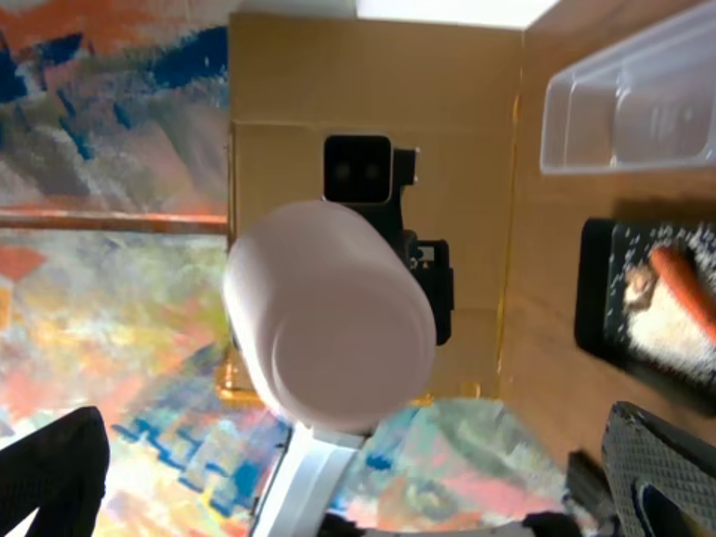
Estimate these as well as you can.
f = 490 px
From the look of it, the spot at <145, 485> is 1.101 m from the camera.
Looking through the camera, the spot at <266, 132> is about 0.999 m away.
The spot at <112, 510> sits 1.104 m from the camera.
Taking depth into account, the spot at <51, 167> and the spot at <145, 485> are 0.727 m apart.
